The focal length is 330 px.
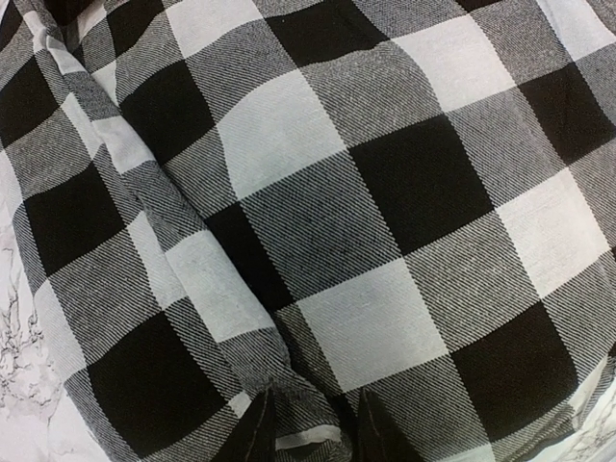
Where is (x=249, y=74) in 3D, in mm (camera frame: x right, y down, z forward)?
(-25, -64, 115)

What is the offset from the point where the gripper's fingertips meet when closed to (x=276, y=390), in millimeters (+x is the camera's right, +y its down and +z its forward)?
(-13, -5, 1)

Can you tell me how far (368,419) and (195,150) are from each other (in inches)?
4.31

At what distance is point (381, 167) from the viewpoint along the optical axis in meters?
0.107

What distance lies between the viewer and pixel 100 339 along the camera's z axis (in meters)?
0.095

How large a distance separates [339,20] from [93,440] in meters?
0.247

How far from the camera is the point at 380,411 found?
0.245ft

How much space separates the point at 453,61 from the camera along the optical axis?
10.7 cm

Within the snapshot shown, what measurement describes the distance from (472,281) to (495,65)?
8.7cm

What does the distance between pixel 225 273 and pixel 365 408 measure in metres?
0.061

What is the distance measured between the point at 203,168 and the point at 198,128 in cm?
1.8

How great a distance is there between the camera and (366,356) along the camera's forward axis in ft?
0.345

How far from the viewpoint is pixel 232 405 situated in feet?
0.309

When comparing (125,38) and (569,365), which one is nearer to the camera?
(569,365)

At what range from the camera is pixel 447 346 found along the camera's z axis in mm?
101

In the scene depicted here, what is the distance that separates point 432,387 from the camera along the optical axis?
0.100m

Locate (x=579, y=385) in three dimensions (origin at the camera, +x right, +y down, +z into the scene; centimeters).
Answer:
(10.2, 5.7, 8.6)

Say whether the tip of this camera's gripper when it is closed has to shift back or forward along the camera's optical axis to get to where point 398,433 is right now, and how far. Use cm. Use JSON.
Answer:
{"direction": "back", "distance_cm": 2.8}

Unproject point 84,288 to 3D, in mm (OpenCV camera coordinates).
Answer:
(-86, 19, 99)

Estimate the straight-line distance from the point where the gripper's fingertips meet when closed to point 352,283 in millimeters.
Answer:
42

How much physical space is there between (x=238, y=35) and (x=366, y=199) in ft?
0.296

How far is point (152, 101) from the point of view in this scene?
0.124 m

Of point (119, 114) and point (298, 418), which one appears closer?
point (298, 418)

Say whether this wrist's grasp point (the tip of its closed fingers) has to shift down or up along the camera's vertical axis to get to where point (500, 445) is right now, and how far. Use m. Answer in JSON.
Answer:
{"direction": "down", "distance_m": 0.024}

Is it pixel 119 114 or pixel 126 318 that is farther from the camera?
pixel 119 114
